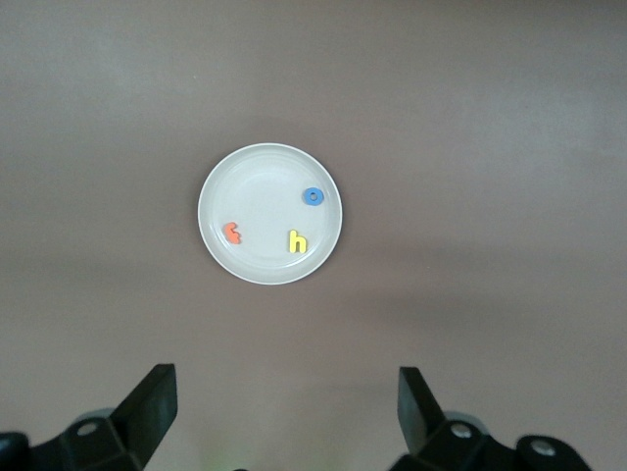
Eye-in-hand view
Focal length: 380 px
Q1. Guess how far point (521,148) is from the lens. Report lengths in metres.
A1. 0.541 m.

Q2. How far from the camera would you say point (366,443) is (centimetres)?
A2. 64.3 cm.

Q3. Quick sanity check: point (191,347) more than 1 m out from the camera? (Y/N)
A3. N.

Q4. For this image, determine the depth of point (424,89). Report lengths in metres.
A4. 0.518 m.

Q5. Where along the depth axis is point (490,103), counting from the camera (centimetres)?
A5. 52.5 cm.

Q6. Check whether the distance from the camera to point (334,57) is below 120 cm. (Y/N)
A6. Y.

